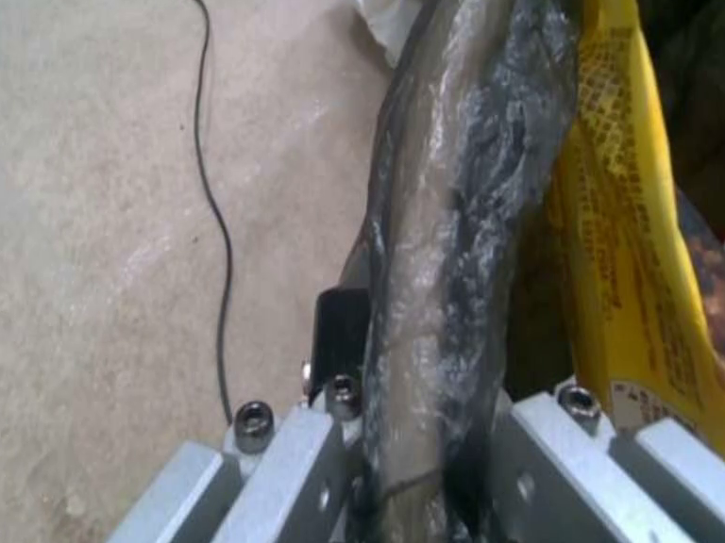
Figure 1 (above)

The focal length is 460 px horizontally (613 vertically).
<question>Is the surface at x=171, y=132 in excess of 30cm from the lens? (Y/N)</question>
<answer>Y</answer>
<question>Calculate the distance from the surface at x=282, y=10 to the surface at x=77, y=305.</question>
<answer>approximately 57.3cm</answer>
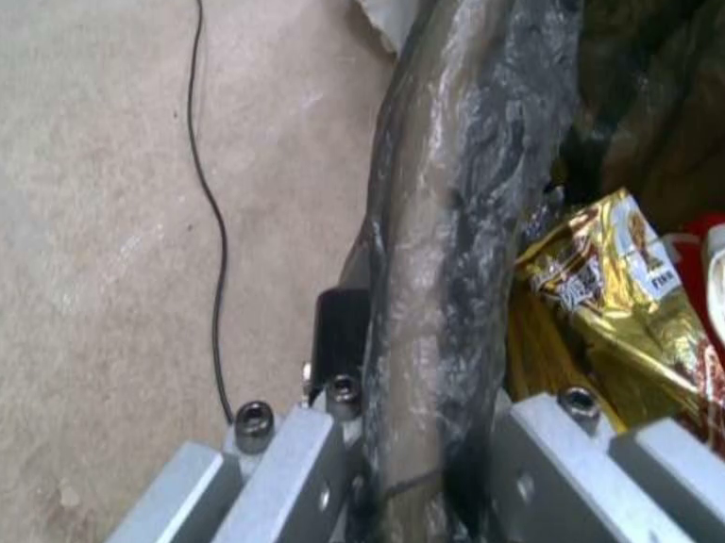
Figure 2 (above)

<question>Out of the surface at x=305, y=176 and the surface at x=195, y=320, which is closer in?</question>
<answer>the surface at x=195, y=320</answer>
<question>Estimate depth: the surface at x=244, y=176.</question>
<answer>approximately 65.9cm</answer>
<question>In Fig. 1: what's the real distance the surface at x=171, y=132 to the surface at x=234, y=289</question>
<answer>approximately 27.5cm</answer>
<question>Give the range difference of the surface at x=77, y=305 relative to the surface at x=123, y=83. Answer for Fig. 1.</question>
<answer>approximately -22.1cm</answer>
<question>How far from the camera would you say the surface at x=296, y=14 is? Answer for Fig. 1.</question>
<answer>approximately 89.1cm</answer>
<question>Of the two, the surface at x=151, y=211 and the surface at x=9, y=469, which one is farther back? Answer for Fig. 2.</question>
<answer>the surface at x=151, y=211</answer>
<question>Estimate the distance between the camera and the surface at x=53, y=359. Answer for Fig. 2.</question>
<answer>approximately 51.3cm</answer>
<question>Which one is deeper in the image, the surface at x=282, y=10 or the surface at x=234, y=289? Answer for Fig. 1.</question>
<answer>the surface at x=282, y=10</answer>
